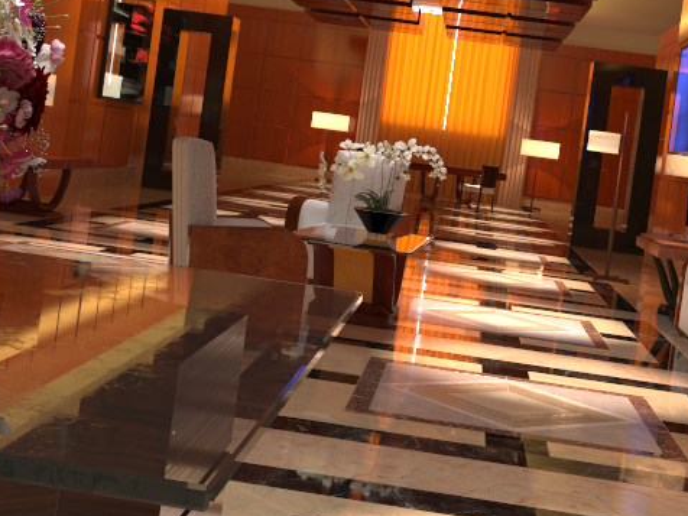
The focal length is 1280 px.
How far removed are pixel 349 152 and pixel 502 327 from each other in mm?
1480

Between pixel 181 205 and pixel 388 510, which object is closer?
pixel 388 510

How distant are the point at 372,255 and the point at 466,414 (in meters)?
2.07

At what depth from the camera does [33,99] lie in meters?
1.97

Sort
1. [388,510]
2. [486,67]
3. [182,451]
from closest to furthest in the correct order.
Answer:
[182,451] < [388,510] < [486,67]

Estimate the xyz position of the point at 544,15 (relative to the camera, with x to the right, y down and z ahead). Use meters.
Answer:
(3.04, -3.68, 19.17)

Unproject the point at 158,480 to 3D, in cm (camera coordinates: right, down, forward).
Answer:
(-17, 20, 116)

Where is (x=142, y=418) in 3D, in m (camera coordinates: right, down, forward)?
(-0.21, 0.17, 1.38)

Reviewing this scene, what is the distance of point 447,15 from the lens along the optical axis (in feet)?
68.9

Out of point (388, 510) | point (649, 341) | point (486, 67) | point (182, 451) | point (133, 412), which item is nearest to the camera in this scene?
point (182, 451)

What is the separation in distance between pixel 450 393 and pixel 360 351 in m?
0.89

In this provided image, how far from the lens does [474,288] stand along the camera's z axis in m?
10.2

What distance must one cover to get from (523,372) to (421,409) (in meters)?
1.39

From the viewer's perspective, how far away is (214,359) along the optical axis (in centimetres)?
176

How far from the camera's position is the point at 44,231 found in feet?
33.5

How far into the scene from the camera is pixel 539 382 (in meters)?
6.33

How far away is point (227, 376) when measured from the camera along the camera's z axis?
65.2 inches

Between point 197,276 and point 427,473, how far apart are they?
1.89 meters

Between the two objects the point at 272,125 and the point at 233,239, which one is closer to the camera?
the point at 233,239

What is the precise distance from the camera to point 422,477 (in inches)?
167

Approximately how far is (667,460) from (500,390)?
1.12m

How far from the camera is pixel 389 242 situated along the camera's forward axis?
24.5ft

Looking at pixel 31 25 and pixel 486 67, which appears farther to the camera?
pixel 486 67
